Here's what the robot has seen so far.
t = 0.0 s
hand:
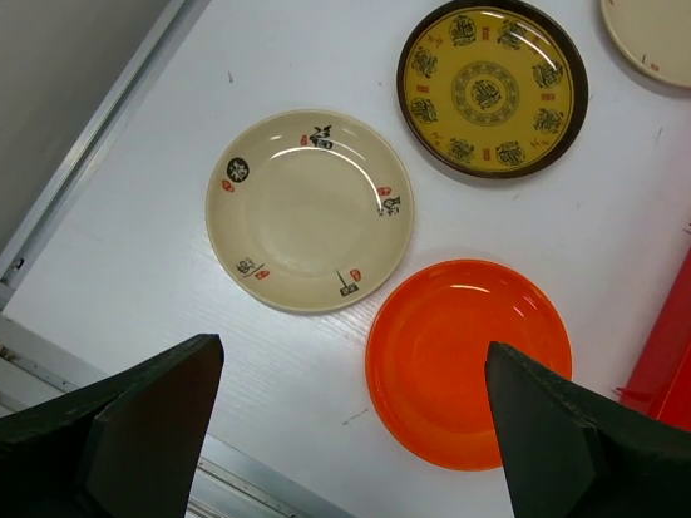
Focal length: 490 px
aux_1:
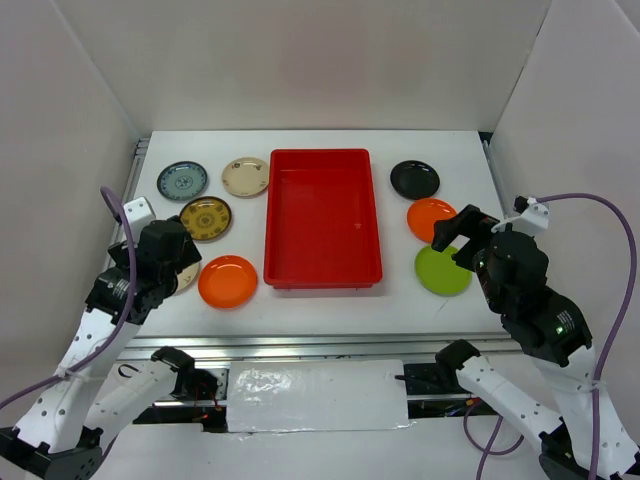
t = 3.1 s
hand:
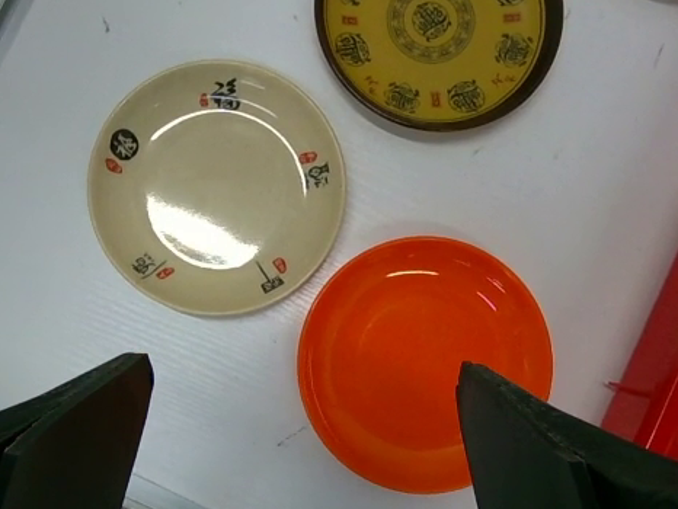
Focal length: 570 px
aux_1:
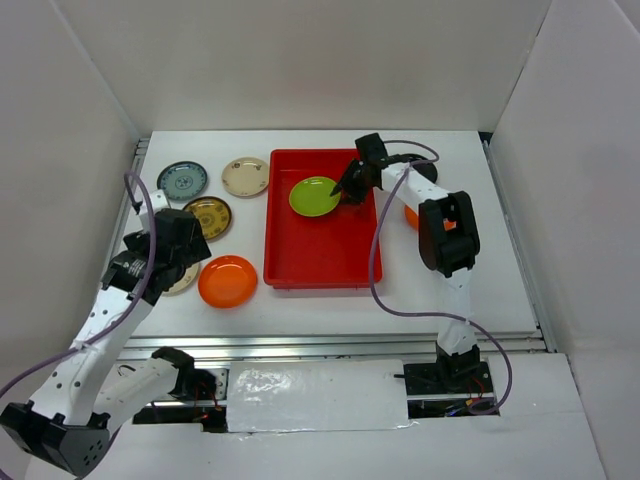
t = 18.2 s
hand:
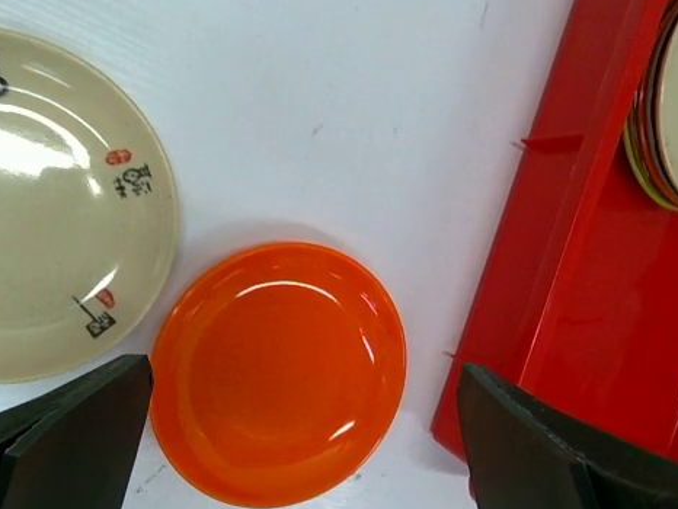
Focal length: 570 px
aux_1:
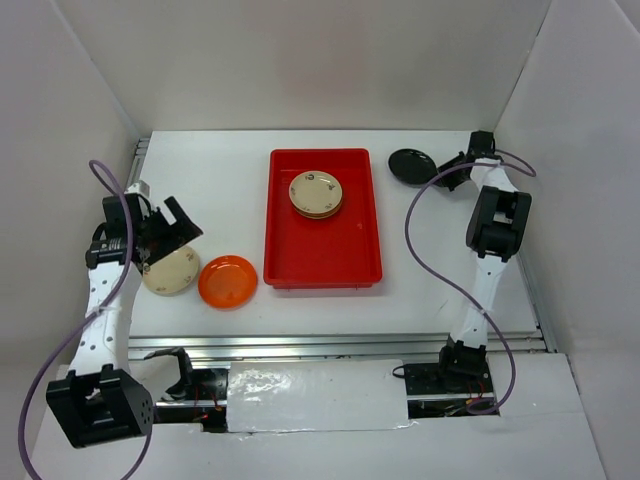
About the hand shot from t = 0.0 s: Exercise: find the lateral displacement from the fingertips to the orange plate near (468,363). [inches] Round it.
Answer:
right 3 inches
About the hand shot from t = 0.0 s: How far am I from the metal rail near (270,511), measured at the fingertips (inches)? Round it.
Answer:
roughly 10 inches
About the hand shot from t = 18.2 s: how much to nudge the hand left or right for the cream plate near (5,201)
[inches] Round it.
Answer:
left 5 inches
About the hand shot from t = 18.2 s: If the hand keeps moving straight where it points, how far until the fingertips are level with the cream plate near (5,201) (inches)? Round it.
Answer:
roughly 5 inches
